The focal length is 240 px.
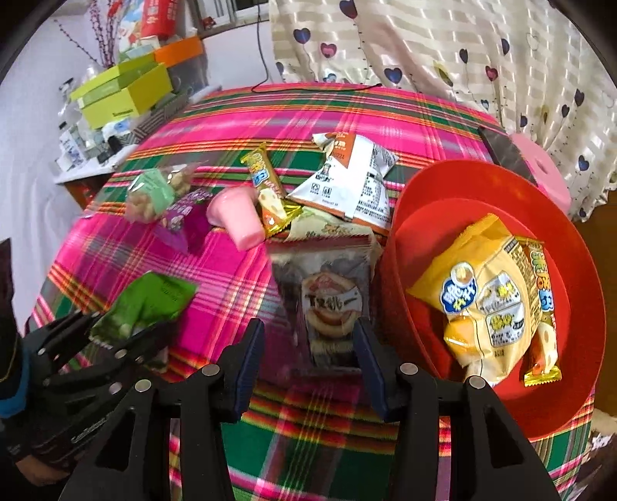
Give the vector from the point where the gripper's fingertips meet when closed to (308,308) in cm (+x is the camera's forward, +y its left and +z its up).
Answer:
(0.1, 0.1, 1.0)

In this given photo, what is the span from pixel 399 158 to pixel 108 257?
0.368 metres

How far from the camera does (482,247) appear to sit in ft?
0.342

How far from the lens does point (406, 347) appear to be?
10.2cm

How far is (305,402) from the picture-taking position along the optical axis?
0.418 feet

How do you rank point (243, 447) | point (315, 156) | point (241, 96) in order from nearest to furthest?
point (243, 447), point (315, 156), point (241, 96)

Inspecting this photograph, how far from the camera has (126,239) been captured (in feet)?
0.718

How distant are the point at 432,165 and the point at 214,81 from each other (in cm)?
85.3

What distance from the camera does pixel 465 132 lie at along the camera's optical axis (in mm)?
296

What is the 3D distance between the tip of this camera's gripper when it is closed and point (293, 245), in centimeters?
5.1

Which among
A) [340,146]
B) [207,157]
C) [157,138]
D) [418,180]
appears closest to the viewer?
[418,180]

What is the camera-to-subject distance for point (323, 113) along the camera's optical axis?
33.3cm

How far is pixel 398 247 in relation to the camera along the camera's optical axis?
0.172 m

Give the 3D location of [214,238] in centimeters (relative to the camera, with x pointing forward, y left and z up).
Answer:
(20.2, 8.3, 2.1)

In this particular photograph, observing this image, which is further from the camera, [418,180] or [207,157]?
[207,157]

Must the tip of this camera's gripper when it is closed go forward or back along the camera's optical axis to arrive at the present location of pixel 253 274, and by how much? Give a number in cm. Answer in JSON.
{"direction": "forward", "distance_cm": 5.0}

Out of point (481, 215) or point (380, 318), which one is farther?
point (481, 215)

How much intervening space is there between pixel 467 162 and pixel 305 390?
8.53 inches

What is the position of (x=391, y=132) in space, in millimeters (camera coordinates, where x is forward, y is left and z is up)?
(285, -119, 183)

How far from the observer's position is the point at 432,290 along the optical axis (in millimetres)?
106

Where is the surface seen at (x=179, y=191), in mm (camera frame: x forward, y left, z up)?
(205, 128, 71)

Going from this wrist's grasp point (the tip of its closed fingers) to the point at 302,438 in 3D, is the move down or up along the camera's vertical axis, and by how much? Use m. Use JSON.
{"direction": "down", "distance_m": 0.070}

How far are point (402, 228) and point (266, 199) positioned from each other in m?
0.115

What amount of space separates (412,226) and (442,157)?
0.504 feet

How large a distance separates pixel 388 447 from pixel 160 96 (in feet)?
2.505

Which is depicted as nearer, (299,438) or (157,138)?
(299,438)

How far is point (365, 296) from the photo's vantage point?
0.136 meters
